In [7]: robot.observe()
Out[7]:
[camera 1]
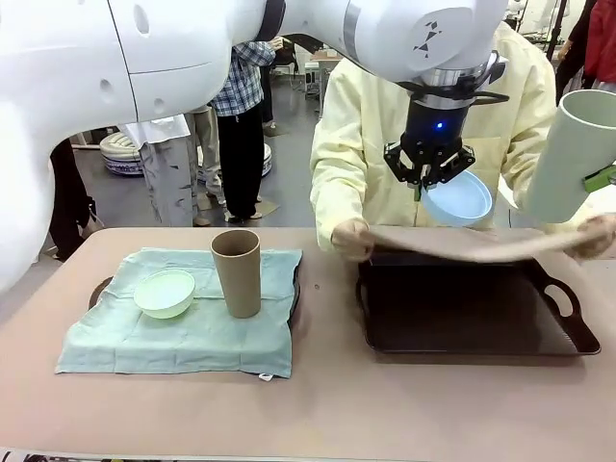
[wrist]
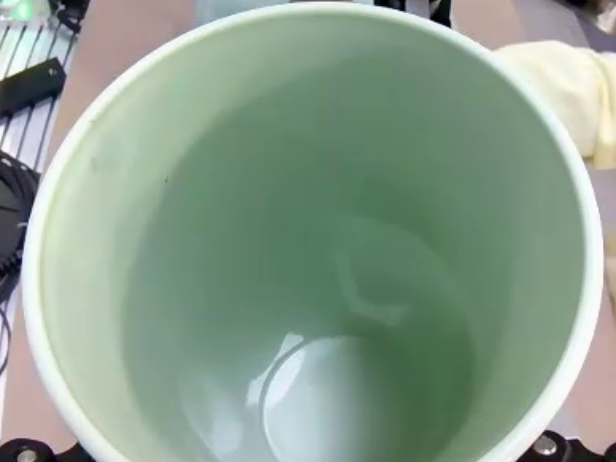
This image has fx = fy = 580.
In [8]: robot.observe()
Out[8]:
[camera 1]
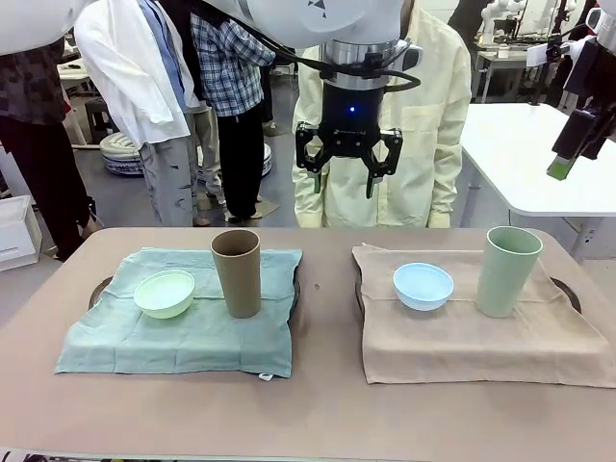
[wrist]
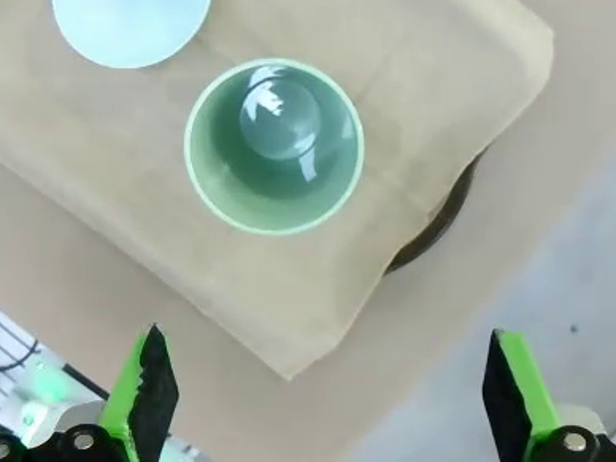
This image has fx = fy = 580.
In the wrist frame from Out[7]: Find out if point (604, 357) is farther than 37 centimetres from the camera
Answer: Yes.
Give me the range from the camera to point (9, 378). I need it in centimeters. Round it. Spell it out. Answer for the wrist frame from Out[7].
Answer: Forty-four centimetres.
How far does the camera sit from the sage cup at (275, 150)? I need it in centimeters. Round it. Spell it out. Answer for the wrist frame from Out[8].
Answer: Forty-two centimetres.
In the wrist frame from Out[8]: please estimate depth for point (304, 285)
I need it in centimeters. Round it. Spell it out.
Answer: Forty-five centimetres.
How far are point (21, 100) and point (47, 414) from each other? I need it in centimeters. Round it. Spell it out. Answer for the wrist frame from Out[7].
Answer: Forty-eight centimetres.
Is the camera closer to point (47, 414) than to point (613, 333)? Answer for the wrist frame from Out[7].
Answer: Yes.
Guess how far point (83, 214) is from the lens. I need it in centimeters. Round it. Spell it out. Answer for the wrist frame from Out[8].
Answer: Forty-five centimetres.
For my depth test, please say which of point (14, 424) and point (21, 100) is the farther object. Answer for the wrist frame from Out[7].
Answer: Point (21, 100).
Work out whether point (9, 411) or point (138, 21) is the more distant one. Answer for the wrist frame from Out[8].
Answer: Point (9, 411).
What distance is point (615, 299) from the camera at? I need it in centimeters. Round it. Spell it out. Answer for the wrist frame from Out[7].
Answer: Fifty-six centimetres.
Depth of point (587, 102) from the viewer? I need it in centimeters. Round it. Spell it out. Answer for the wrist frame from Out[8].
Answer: Forty-four centimetres.
